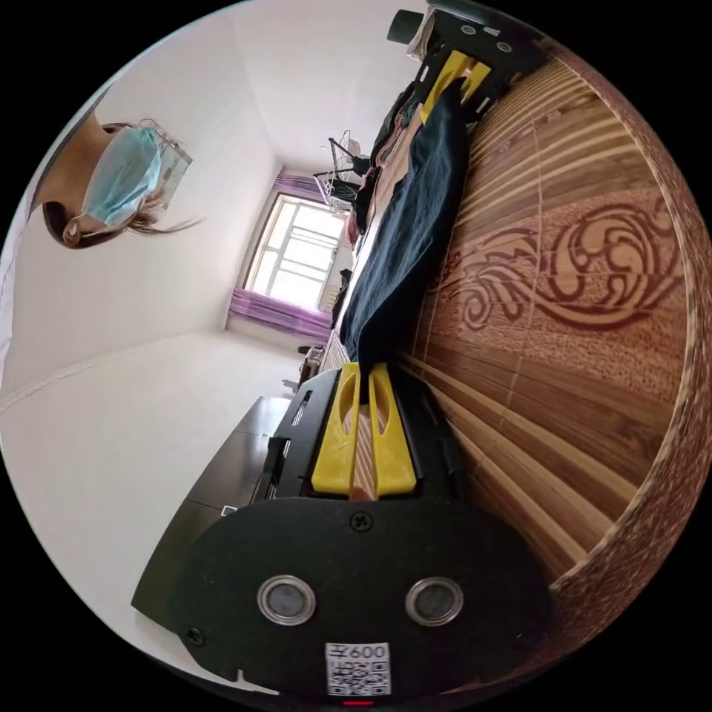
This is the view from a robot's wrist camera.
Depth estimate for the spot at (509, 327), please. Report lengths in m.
0.057
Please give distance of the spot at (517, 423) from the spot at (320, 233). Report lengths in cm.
505.8
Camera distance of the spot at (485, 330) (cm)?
6.8
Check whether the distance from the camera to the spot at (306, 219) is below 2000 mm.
nope
